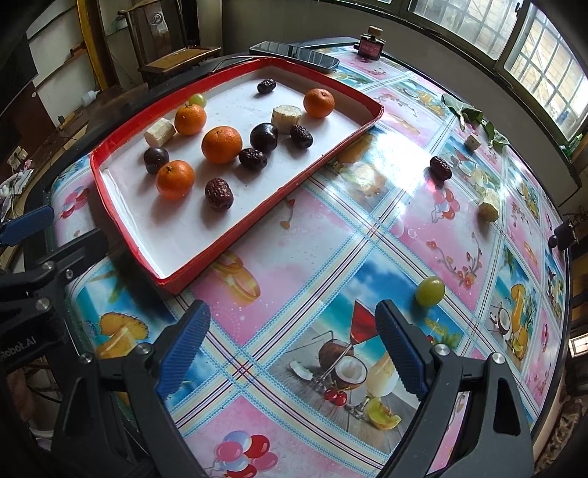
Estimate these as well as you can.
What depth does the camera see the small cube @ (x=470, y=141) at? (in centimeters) I'd estimate 25.5 cm.
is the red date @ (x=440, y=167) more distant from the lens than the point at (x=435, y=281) Yes.
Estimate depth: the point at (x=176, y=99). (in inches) Approximately 8.3 in.
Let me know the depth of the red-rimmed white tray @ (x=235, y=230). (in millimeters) Somewhere near 142 mm.
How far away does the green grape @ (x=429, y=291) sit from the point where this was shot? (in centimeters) The green grape @ (x=429, y=291) sits about 14.5 cm away.
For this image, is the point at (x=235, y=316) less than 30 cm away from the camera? Yes.
